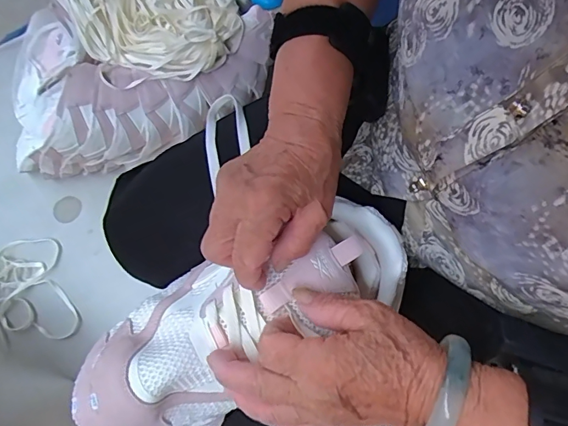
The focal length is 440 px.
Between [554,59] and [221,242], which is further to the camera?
[221,242]

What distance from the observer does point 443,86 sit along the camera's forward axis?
9.38 inches

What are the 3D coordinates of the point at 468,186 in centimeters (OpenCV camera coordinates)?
(10.1, -1.5, 23.3)

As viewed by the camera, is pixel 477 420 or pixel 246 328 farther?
pixel 246 328

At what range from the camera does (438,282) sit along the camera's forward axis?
1.249 ft

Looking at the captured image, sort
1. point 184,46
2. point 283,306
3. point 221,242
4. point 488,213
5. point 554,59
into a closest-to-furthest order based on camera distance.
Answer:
point 554,59
point 488,213
point 221,242
point 283,306
point 184,46

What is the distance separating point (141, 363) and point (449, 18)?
0.944 feet

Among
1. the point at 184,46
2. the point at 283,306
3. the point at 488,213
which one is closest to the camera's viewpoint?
the point at 488,213

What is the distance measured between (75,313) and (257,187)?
0.640m

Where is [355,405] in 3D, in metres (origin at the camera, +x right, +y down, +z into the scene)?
(0.040, 0.105, 0.248)

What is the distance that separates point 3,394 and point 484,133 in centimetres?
67.7

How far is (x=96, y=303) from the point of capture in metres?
0.774

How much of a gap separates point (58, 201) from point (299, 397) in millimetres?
703

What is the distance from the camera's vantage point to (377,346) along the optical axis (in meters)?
0.248

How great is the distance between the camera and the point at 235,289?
12.38 inches

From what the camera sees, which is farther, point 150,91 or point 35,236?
point 35,236

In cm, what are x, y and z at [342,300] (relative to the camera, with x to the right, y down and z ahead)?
(3.7, 5.4, 27.6)

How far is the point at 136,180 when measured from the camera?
394 mm

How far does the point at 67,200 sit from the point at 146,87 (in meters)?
0.278

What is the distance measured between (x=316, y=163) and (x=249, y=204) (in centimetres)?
5.0

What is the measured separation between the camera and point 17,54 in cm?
84.9

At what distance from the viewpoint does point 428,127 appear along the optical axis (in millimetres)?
248

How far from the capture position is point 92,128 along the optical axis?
2.220ft
